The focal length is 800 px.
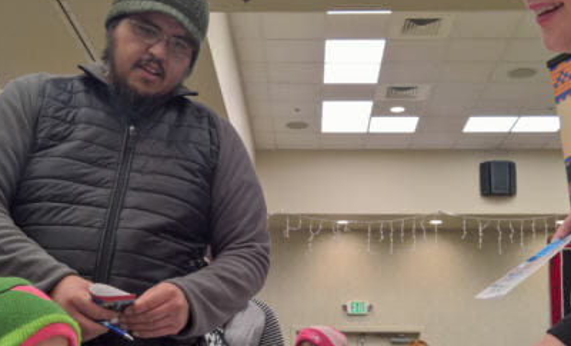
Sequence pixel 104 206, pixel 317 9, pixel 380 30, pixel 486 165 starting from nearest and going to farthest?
pixel 104 206, pixel 317 9, pixel 380 30, pixel 486 165

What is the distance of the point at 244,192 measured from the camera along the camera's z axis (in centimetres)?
174

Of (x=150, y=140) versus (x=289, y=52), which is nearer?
(x=150, y=140)

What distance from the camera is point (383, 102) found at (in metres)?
8.80

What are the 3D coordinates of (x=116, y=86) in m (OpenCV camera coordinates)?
(-0.36, -0.18, 1.72)

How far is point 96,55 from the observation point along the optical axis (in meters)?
5.77

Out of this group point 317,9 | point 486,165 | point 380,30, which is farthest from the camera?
point 486,165

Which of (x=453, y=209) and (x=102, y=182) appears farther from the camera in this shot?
(x=453, y=209)

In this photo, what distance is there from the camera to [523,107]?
29.7 ft

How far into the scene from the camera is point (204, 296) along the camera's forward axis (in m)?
1.53

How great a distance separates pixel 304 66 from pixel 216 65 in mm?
1868

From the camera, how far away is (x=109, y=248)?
157 centimetres

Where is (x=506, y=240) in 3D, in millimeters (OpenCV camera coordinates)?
(3066, 951, 11220)

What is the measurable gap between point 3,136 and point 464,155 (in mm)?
9506

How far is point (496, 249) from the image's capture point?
36.7 feet

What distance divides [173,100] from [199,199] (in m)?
0.24

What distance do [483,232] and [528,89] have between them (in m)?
3.17

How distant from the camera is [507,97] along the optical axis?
8.73m

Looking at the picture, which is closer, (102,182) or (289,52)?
(102,182)

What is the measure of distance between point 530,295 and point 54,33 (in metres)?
7.88

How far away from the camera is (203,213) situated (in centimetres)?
170

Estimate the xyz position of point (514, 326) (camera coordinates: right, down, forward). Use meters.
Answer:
(3.14, 2.11, 10.97)

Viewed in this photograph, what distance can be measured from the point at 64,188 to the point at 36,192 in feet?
0.20
